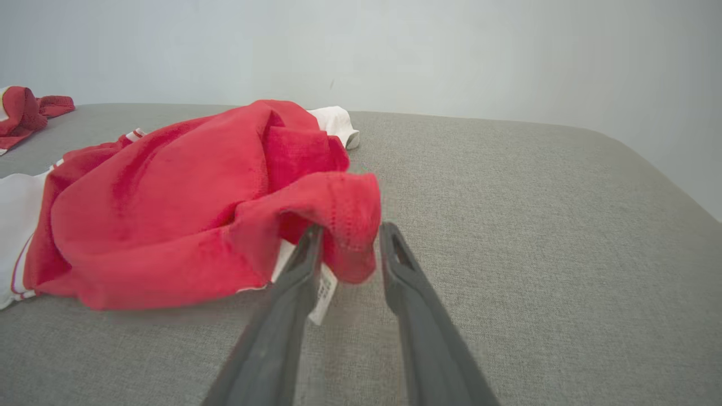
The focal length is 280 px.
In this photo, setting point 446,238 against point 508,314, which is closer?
point 508,314

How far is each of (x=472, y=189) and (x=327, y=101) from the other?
17.72 inches

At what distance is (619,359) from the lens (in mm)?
152

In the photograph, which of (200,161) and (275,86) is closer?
(200,161)

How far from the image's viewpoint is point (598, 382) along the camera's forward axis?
0.145 m

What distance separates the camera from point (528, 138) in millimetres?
362

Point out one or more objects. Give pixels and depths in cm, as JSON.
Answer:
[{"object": "garment", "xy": [169, 214], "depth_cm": 20.4}]

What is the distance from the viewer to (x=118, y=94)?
67.4cm

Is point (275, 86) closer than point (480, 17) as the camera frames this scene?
No

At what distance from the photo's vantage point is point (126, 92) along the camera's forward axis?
0.667 metres

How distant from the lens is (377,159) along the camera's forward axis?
29.8cm

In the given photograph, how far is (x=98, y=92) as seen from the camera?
679mm

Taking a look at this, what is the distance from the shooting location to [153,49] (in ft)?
1.950

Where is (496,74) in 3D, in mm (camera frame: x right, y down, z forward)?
(255, -285, 520)

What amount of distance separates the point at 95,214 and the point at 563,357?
33.6 cm

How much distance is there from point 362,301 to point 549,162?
0.901ft

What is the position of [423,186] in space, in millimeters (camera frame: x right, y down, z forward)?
(59, -36, 265)

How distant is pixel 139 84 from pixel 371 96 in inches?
22.32
